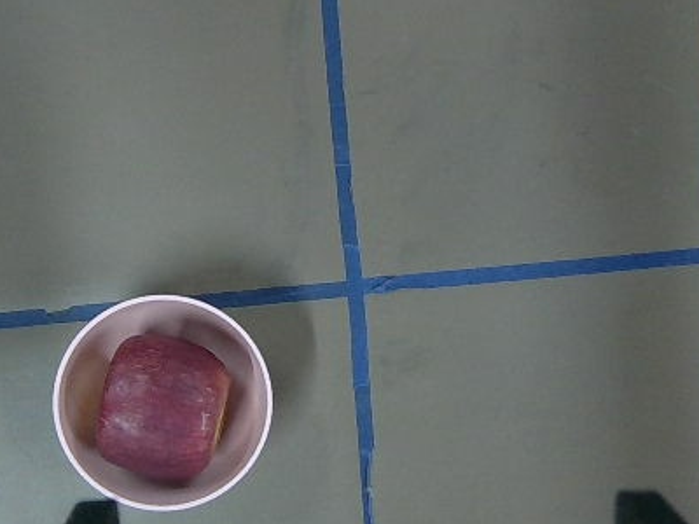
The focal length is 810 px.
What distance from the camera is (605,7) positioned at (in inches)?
20.12

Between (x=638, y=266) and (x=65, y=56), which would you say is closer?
(x=65, y=56)

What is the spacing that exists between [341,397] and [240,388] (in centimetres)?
6.6

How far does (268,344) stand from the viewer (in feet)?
1.662

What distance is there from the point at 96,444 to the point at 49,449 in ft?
0.205

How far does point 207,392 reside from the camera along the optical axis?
45.2cm

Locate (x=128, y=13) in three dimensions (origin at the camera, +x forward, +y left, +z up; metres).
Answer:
(0.484, 0.135, 0.153)

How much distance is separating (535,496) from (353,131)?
256mm

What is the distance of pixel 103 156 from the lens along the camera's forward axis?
1.603 ft

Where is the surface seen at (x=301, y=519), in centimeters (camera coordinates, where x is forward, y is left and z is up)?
(51.5, 3.0, -16.1)

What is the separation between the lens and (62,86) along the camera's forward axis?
1.585ft

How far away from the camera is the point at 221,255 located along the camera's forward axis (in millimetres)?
500

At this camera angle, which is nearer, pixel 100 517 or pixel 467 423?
pixel 100 517

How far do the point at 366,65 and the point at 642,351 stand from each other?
0.250 metres

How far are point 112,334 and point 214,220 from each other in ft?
0.302

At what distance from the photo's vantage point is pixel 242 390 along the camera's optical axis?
1.592ft

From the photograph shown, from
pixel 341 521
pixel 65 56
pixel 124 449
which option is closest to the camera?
pixel 124 449

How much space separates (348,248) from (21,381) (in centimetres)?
21.8

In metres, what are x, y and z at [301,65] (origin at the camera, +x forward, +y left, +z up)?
(0.496, 0.030, 0.122)

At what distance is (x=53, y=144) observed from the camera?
19.10 inches

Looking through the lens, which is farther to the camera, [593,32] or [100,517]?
[593,32]

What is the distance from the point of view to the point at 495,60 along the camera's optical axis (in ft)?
1.663

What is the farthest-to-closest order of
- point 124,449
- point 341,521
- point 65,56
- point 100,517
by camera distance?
point 341,521, point 65,56, point 124,449, point 100,517
